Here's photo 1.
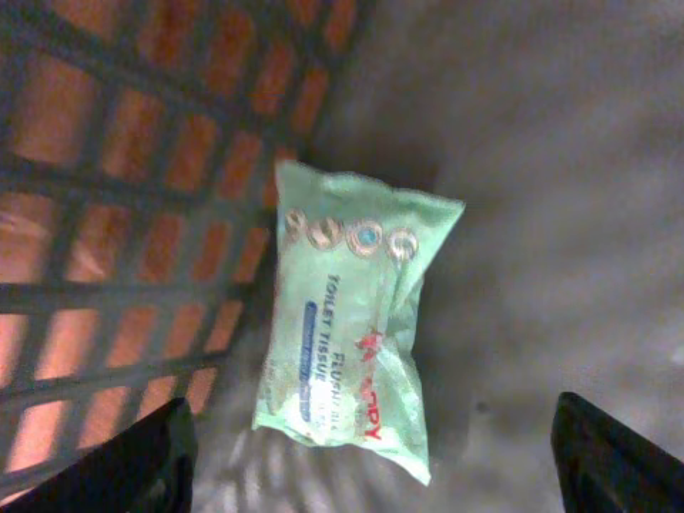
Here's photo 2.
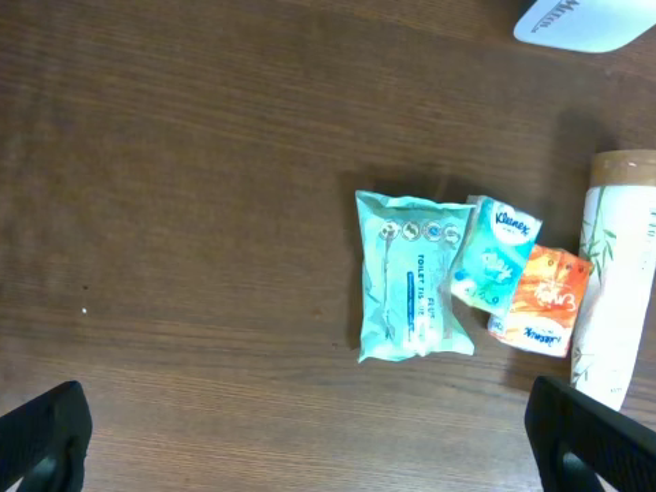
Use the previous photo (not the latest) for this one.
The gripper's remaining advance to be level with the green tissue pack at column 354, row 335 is 2.7 inches.
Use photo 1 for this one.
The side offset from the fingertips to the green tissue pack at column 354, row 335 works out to 0.3 inches to the left.
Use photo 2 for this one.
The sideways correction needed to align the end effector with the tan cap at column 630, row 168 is 8.8 inches to the right.
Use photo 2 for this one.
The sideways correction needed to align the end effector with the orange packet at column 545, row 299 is 6.8 inches to the right.
